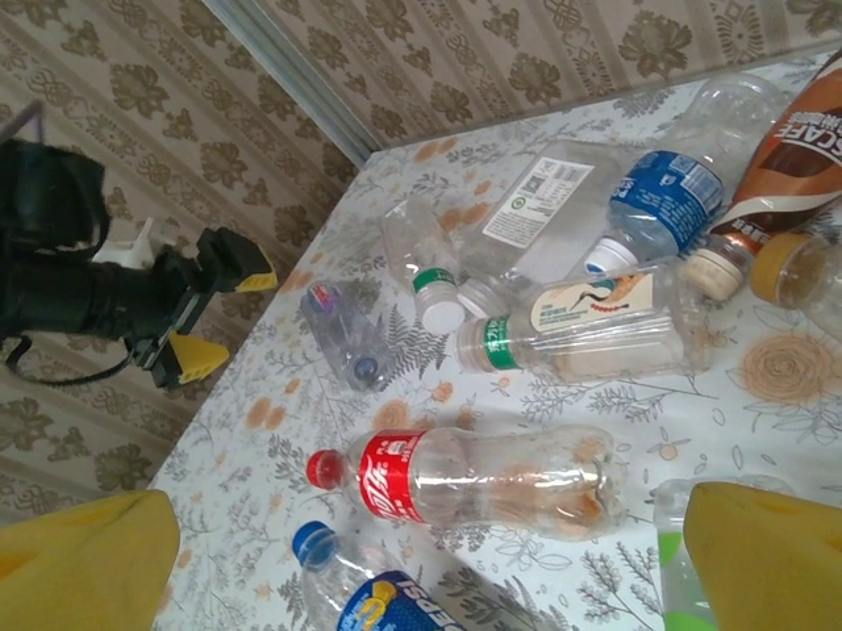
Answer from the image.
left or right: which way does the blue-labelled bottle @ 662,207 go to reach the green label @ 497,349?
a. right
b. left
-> b. left
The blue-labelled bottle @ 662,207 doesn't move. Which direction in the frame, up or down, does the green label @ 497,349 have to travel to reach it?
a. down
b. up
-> b. up
